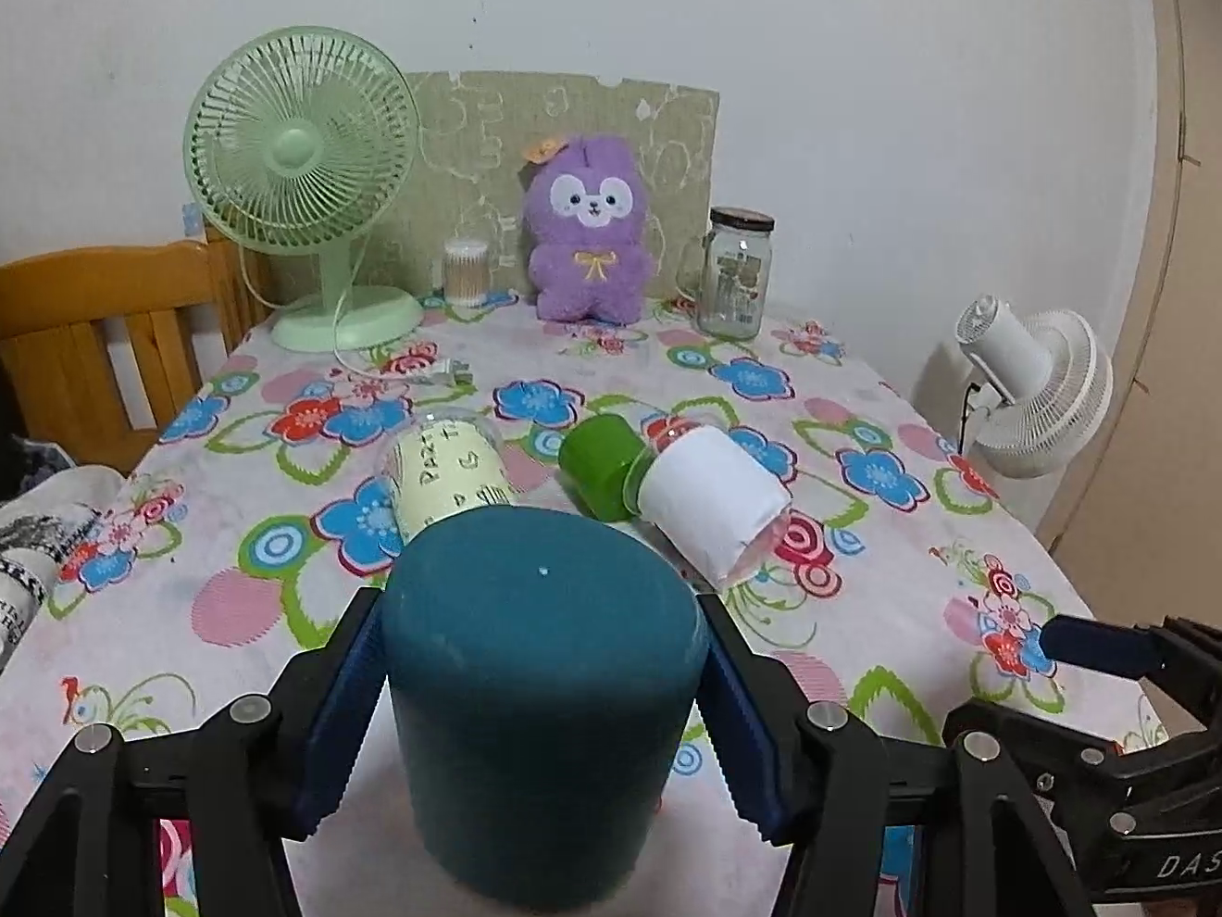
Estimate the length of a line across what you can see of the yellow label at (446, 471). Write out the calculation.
Actual size ≈ 5.8 cm
Opposite edges: (392, 492), (497, 453)
Size in pixels = √((497 − 392)² + (492 − 453)²) = 112 px
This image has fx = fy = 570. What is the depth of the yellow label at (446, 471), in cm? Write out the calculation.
Depth = focal length × actual size ÷ size in pixels = 570 × 5.8 ÷ 112 = 29.5 cm
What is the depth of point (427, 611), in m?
0.097
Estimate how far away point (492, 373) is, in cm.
51.0
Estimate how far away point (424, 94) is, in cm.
56.5
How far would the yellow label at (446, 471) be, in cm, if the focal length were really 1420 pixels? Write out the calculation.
Depth = focal length × actual size ÷ size in pixels = 1420 × 5.8 ÷ 112 = 73.5 cm
